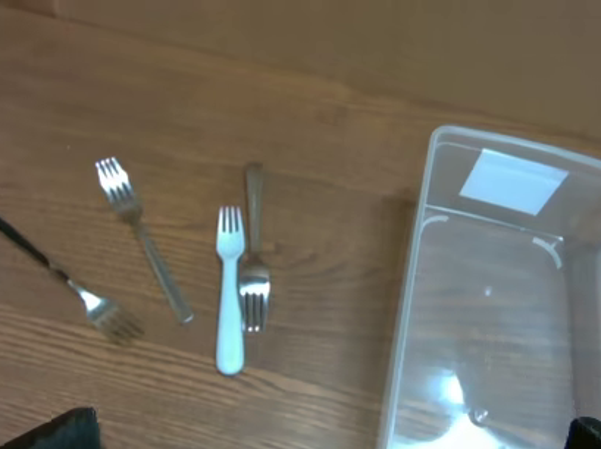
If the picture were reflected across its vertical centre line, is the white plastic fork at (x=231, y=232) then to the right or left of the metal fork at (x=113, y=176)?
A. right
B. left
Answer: B
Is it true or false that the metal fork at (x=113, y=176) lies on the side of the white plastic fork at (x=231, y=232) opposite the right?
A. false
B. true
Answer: B
